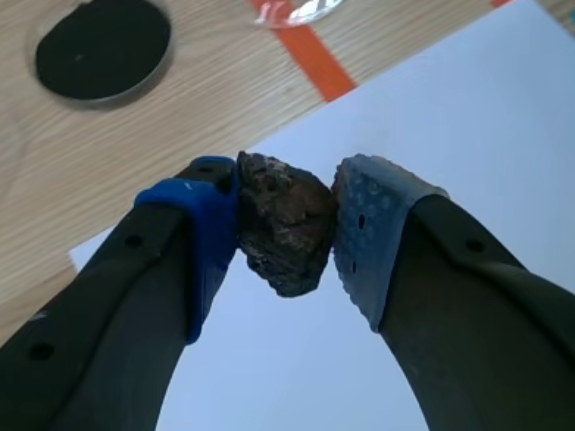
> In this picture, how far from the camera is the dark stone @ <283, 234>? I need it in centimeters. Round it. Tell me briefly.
The depth of the dark stone @ <283, 234> is 13 centimeters.
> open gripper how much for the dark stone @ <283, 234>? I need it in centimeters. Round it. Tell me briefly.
The real width of the dark stone @ <283, 234> is roughly 2 centimeters.
